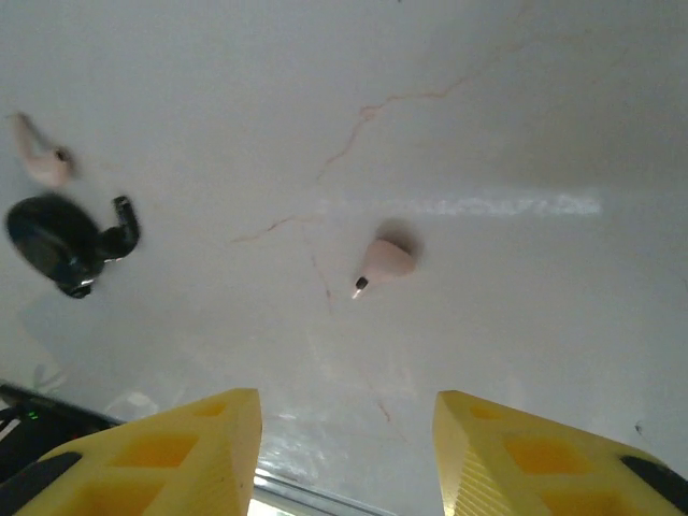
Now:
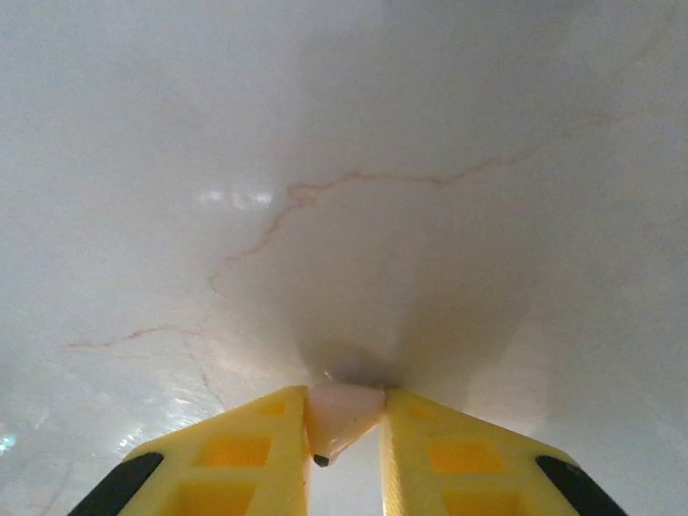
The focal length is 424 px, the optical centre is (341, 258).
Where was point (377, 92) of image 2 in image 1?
[401, 47]
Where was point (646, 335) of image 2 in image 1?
[587, 190]
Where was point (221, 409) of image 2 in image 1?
[323, 287]
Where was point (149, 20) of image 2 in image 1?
[292, 26]
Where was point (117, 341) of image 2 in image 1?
[261, 233]
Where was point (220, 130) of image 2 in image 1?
[325, 79]
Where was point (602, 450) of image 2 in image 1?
[589, 302]
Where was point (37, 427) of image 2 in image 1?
[203, 319]
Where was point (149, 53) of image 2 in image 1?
[291, 42]
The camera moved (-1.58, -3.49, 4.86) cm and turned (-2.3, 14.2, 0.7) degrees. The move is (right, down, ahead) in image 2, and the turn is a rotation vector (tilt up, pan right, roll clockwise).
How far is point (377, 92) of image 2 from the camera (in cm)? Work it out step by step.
Match in image 1: (401, 47)
Lens distortion: small
Without the rotation = (401, 47) rotated by (2.3, -14.2, -0.7) degrees = (293, 26)
Parallax in x = 293 − 377 = -84 px
Pixels from centre = 293 − 341 = -48 px
Depth = (focal length × move right − pixels from centre × move ahead) / parallax = (424 × (-1.58) − (-48) × 4.86) / (-84) = (-669.92 − (-233.28)) / (-84) = -436.64 / (-84) = 5.2 cm
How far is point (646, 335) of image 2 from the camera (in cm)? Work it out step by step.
Match in image 1: (587, 190)
Lens distortion: small
Without the rotation = (587, 190) rotated by (2.3, -14.2, -0.7) degrees = (462, 178)
Parallax in x = 462 − 646 = -184 px
Pixels from centre = 462 − 341 = 121 px
Depth = (focal length × move right − pixels from centre × move ahead) / parallax = (424 × (-1.58) − 121 × 4.86) / (-184) = (-669.92 − 588.06) / (-184) = -1257.98 / (-184) = 6.8 cm
